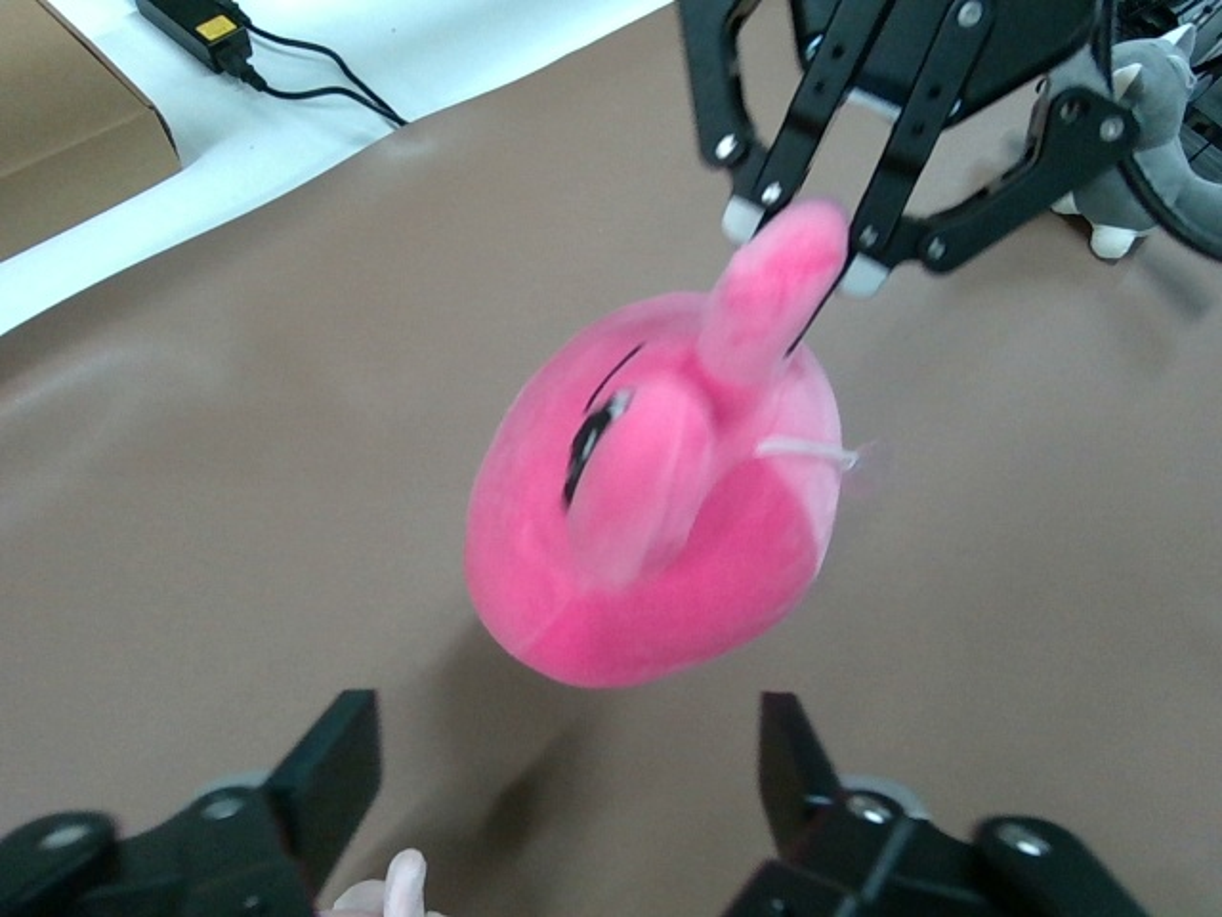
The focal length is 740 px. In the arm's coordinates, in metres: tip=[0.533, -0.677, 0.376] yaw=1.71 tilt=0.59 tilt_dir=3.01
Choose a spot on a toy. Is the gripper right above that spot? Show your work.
Toy: at (648, 518)
Where the gripper would land: (509, 817)
Error right in the image ≈ 0.020 m
Error up in the image ≈ 0.059 m
Image right, in the arm's axes = (cos(yaw), sin(yaw)) = (cos(1.71), sin(1.71)) = (-0.139, 0.990)
Image up, in the arm's axes = (-sin(yaw), cos(yaw)) = (-0.990, -0.139)
Move = error right · image right + error up · image up = 0.020 · (-0.139, 0.990) + 0.059 · (-0.990, -0.139) = (-0.061, 0.012) m
Goal = tip + move = (0.533, -0.677) + (-0.061, 0.012) = (0.472, -0.665) m
Distance to move = √((-0.061)² + 0.012²) = 0.062 m
Lined up (within 0.02 m)? 0.062 ≥ 0.02, so no
